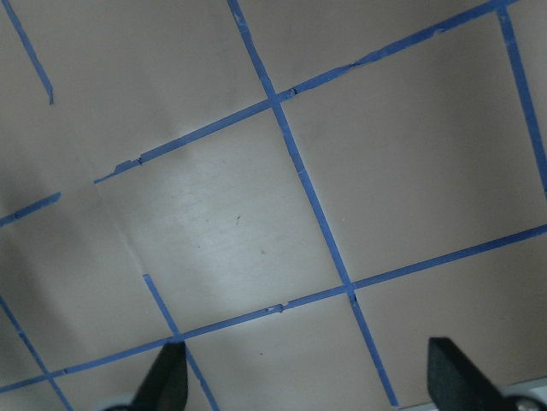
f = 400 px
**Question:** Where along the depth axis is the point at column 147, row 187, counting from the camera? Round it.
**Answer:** 49 cm or so.

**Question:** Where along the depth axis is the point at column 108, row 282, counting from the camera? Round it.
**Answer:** 54 cm or so.

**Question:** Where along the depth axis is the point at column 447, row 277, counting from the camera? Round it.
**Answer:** 47 cm or so.

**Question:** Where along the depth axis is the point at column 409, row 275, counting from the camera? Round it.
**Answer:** 47 cm or so.

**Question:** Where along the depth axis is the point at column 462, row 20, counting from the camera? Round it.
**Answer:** 39 cm or so.

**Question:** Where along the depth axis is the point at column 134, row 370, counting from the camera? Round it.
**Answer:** 58 cm or so.

